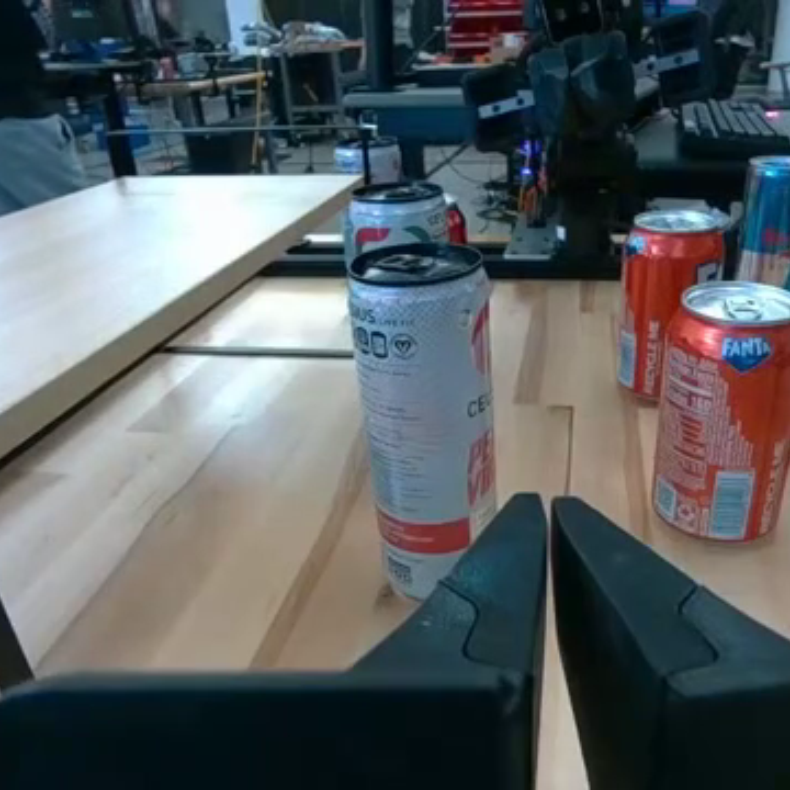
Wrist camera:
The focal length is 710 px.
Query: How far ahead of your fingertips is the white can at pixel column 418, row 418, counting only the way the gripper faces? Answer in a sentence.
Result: Along where the gripper points, the separation between its tips and the white can at pixel column 418, row 418 is 0.168 meters.
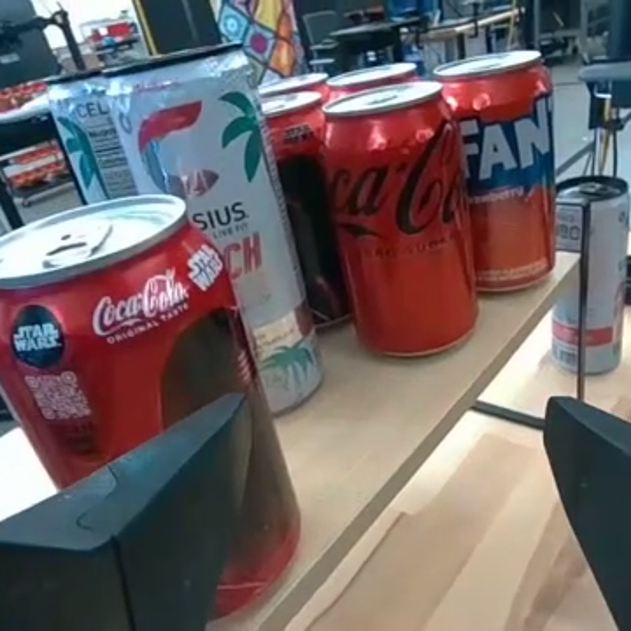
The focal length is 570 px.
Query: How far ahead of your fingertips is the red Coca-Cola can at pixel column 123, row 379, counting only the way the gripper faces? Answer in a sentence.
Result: Along where the gripper points, the separation between its tips and the red Coca-Cola can at pixel column 123, row 379 is 0.021 meters.
